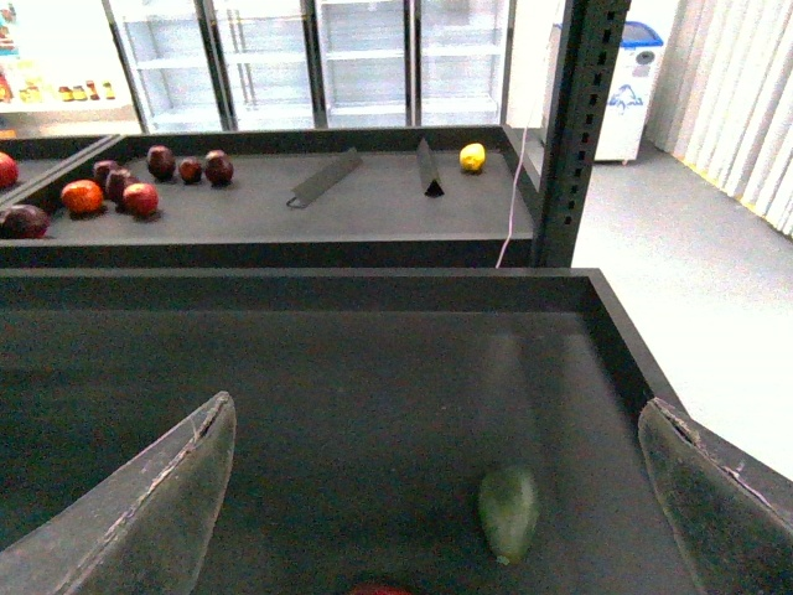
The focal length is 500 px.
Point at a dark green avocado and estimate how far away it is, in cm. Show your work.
Position in the image: (508, 512)
Opposite edges: (503, 467), (516, 562)
Apparent span = √((516 − 503)² + (562 − 467)²) = 96 px
Physical span ≈ 8.8 cm
Depth = focal length × physical span ÷ apparent span = 500 × 8.8 ÷ 96 = 45.8 cm
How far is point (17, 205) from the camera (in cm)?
105.9
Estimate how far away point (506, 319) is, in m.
0.79
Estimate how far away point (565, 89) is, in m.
0.66
